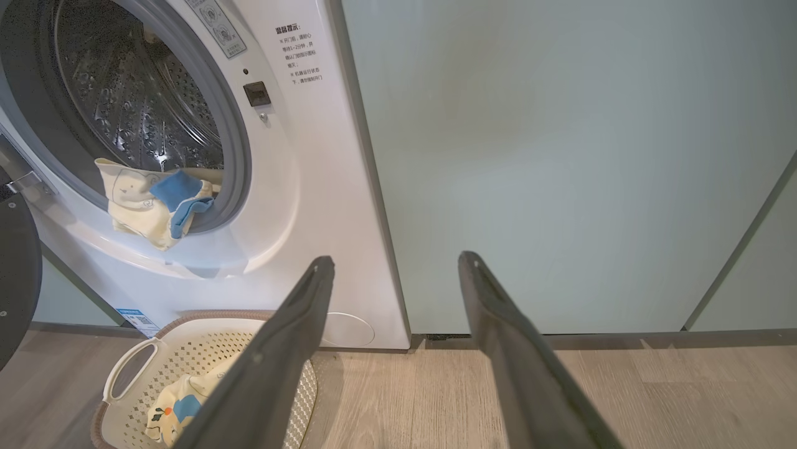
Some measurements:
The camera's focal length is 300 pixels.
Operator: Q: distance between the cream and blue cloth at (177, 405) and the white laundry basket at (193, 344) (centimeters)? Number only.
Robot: 13.7
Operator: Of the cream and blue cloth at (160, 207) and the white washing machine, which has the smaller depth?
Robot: white washing machine
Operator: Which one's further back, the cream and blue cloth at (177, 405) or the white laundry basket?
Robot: white laundry basket
